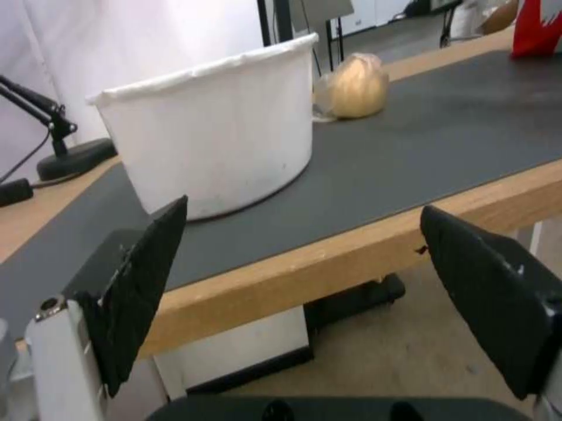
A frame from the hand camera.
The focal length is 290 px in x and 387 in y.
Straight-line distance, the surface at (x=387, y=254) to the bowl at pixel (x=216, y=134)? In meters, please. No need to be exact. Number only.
0.15
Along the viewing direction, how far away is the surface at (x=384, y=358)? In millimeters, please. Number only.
1052
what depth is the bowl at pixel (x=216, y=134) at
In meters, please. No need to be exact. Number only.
0.23
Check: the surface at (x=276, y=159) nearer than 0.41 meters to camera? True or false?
true
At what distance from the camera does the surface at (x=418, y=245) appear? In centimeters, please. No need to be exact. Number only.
20
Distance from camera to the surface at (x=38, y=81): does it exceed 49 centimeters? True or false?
true
